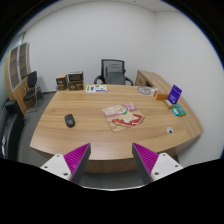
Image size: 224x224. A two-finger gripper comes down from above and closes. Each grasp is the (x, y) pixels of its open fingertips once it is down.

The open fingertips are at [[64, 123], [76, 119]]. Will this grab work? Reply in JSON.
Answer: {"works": true}

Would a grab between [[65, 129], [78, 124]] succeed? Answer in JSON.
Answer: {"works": false, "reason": "slips"}

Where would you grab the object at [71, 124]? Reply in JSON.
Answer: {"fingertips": [[64, 123], [75, 118]]}

